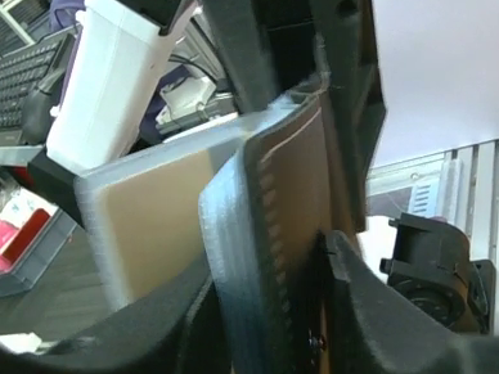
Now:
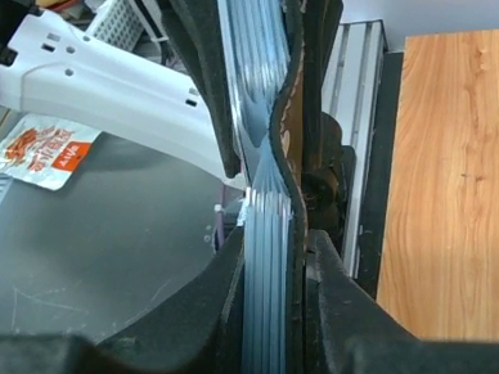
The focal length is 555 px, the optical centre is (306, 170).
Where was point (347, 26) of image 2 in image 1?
[476, 146]
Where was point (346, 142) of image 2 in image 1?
[483, 255]
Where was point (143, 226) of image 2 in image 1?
hidden
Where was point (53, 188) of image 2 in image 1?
hidden
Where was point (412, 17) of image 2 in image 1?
out of view
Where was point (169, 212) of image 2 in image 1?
hidden
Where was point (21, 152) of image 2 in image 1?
hidden
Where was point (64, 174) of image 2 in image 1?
hidden
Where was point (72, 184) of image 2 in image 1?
hidden
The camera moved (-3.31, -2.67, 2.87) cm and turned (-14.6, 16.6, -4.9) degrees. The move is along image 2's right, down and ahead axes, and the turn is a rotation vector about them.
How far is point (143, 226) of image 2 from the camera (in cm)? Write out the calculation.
In image 1: hidden, so can't triangulate
Estimated depth ≈ 61.2 cm
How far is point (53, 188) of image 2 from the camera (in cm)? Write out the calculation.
In image 1: hidden, so can't triangulate
Estimated depth ≈ 68.0 cm
